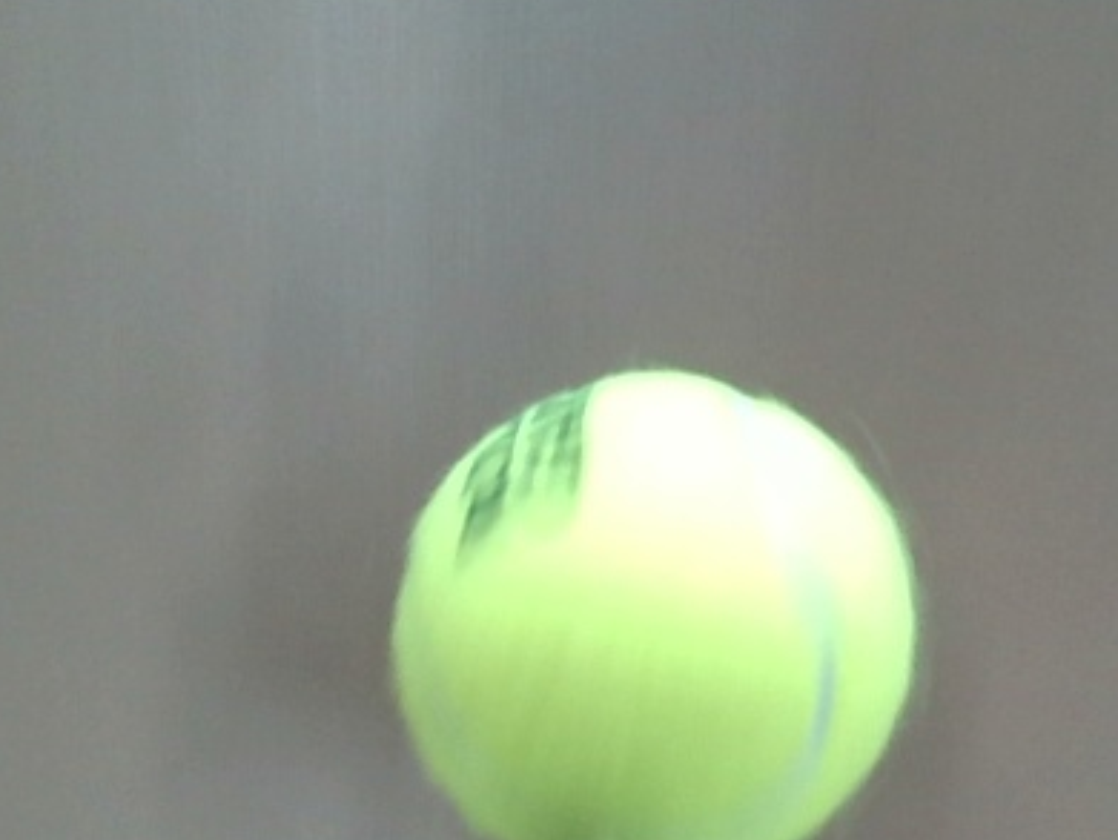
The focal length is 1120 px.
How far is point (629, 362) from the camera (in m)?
0.17
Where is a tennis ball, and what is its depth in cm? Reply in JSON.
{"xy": [657, 600], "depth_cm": 13.1}
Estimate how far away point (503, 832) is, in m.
0.14
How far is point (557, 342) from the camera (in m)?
0.17
